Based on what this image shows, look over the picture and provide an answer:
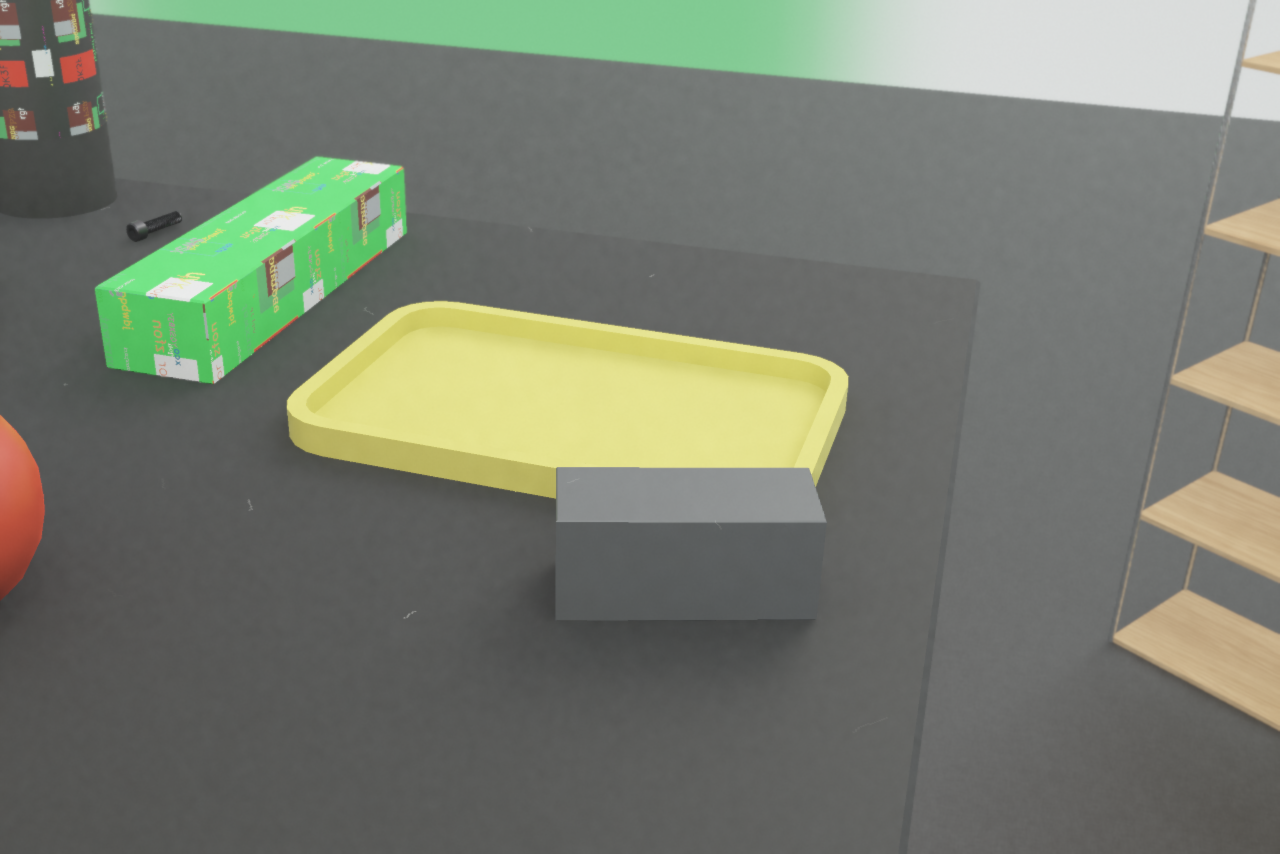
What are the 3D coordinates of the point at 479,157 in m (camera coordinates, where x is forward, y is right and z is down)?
(3.989, -0.452, -0.759)

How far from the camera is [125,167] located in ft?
12.490

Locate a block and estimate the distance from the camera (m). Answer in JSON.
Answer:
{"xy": [687, 543], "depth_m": 0.400}

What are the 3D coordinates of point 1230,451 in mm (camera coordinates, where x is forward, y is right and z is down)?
(2528, 1054, 44)

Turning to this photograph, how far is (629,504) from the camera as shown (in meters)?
0.404

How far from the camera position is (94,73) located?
0.697 metres

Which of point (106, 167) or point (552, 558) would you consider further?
point (106, 167)

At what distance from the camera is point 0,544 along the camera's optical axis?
1.236ft

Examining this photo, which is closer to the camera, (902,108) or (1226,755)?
(1226,755)

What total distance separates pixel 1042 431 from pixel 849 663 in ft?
7.486

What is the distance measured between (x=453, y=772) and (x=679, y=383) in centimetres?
23.1

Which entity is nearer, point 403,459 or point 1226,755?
point 403,459

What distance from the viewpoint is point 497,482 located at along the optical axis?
18.79 inches

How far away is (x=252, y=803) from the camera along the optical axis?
0.340m

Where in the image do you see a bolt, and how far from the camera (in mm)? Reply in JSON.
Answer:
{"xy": [150, 226], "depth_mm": 681}

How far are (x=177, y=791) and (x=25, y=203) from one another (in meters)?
0.451

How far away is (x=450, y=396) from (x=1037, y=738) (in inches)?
57.30

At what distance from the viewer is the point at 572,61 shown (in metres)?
5.074

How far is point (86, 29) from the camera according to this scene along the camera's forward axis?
68.6cm
